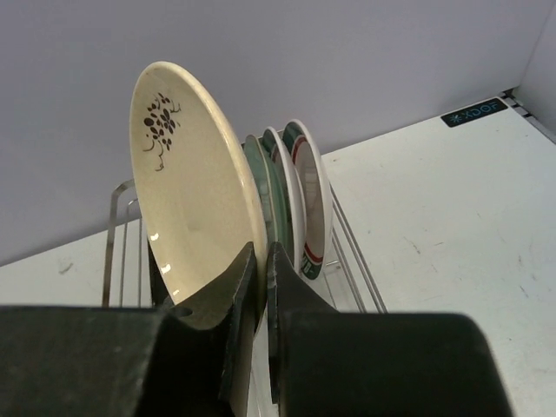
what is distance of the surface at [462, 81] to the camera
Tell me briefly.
Depth: 577mm.
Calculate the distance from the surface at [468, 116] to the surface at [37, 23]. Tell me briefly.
Close to 644mm.
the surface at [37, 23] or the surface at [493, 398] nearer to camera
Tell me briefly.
Should be the surface at [493, 398].
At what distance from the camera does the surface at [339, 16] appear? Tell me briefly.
About 445mm.
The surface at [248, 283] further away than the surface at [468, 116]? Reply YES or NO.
NO
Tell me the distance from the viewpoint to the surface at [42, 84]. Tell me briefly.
415mm from the camera.
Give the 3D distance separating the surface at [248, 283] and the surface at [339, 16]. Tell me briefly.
About 451mm, straight-line.
